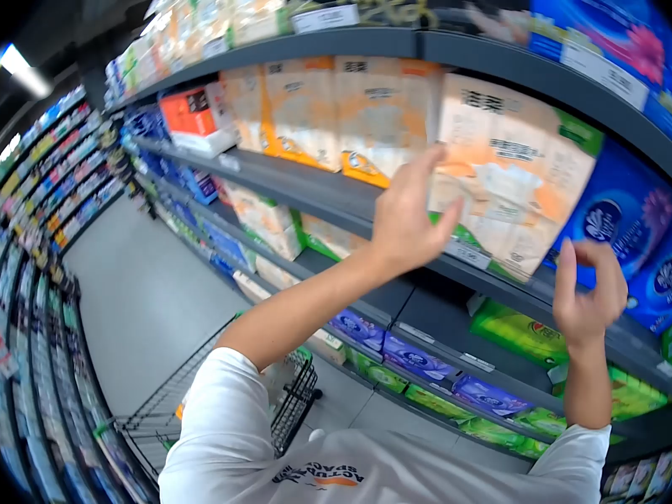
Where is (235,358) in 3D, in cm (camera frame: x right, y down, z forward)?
(-11.3, 11.8, 25.6)

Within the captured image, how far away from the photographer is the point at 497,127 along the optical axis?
227 millimetres

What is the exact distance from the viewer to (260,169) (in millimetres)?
641

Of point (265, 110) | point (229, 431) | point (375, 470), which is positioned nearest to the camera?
point (229, 431)

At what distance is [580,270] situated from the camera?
14.4 centimetres

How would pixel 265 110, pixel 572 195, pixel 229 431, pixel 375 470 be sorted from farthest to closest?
pixel 265 110 > pixel 375 470 > pixel 572 195 > pixel 229 431

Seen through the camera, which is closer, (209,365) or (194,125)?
(209,365)

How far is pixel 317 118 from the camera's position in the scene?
1.669ft

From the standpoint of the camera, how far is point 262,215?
0.779m

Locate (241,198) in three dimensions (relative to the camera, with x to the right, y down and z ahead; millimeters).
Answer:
(-306, -173, 783)

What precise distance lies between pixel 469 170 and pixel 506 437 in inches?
51.59

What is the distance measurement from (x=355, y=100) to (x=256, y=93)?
297 mm

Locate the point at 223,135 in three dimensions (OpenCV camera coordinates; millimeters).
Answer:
(-361, -374, 707)

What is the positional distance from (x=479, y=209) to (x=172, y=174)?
172.9 cm

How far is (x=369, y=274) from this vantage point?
264 millimetres

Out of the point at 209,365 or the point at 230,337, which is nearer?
the point at 209,365

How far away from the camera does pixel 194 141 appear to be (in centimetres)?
74.0

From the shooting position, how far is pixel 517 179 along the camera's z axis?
0.814 ft

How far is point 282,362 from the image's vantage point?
91.8 cm

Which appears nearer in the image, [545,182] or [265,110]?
[545,182]

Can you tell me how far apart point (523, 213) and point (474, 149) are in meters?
0.108

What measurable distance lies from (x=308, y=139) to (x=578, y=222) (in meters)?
0.576

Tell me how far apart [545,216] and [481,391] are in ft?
2.295
